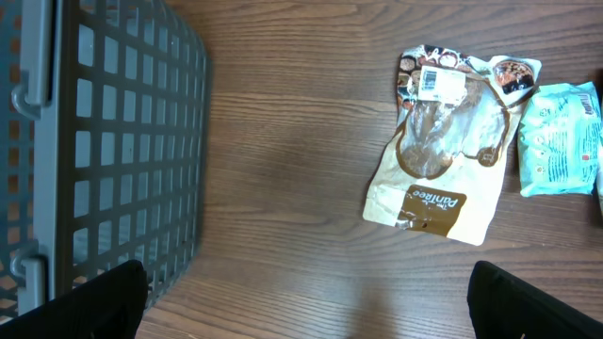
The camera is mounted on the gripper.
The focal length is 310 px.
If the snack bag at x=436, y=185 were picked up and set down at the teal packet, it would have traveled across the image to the right.
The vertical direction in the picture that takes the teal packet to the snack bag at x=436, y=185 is down.
